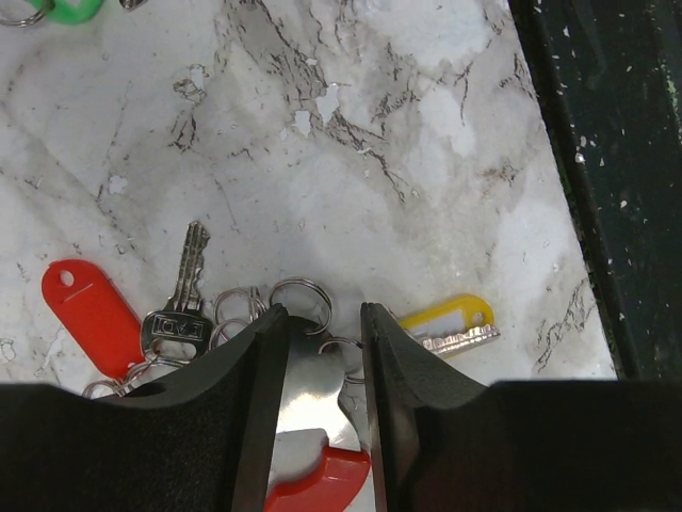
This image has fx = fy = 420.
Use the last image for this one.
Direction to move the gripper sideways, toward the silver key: left.
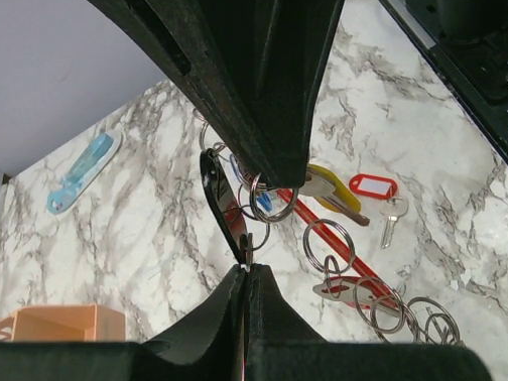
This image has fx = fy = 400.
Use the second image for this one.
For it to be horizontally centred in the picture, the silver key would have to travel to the left.
